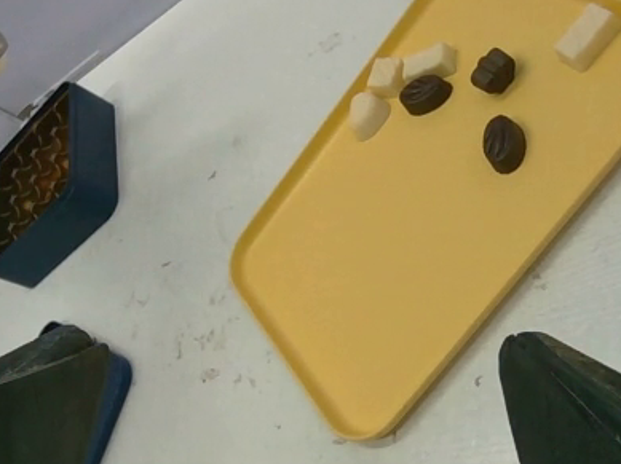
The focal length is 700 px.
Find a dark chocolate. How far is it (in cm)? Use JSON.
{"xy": [503, 137], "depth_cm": 41.2}
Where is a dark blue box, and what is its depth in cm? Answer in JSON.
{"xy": [51, 171], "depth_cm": 76.8}
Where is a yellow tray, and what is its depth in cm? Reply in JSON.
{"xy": [395, 238], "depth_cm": 46.2}
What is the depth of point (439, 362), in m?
0.398
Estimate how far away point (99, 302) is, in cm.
69.9
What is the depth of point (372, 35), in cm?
55.4
